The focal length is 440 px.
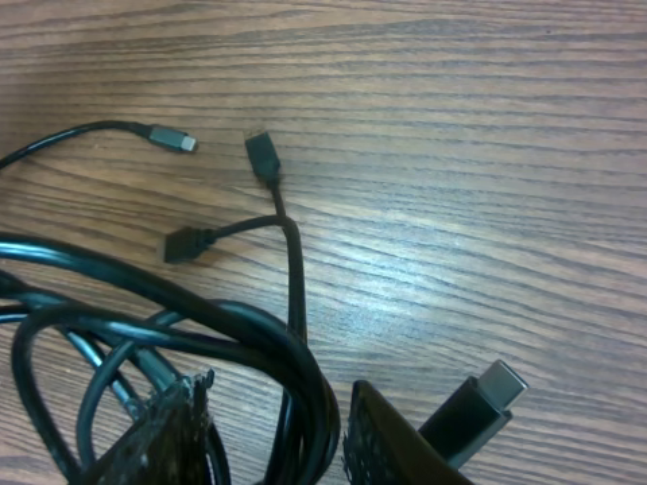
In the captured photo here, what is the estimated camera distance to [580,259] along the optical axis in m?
0.22

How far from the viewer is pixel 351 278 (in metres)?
0.23

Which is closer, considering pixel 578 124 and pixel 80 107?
pixel 578 124

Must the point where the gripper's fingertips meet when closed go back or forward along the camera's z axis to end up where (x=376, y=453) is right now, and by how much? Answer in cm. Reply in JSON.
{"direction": "back", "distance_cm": 2.2}

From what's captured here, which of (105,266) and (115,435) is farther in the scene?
(115,435)

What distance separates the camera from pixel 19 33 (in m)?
0.28

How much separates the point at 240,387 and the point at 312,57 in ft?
0.62

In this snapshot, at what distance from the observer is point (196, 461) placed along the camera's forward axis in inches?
3.13

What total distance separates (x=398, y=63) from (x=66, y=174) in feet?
0.68

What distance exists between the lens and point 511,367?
210 millimetres

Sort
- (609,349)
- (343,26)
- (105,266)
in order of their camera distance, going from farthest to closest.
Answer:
(343,26) → (609,349) → (105,266)

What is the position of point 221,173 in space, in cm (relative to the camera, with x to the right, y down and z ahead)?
(-5.8, -3.9, 24.4)

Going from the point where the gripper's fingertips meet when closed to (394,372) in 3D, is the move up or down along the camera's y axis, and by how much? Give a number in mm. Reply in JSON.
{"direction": "down", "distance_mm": 28}

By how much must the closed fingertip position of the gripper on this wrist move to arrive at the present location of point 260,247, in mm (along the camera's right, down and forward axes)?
(-25, -32, 138)

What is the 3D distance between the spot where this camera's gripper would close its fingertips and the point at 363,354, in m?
0.13

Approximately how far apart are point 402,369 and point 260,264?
0.09 meters

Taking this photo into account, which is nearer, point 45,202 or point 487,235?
point 487,235

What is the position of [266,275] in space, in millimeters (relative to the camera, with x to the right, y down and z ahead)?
(-30, 17, 228)

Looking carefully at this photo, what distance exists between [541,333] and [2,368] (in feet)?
0.92

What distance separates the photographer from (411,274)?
0.22m

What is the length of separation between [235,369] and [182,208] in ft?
0.31

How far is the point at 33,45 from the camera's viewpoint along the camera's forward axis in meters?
0.28

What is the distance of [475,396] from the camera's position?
0.20 m

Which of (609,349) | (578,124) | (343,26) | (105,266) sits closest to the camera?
(105,266)

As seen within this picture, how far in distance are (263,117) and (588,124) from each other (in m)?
0.17

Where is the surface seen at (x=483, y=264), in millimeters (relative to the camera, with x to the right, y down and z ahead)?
(77, 11, 222)

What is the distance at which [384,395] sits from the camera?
21.1 cm
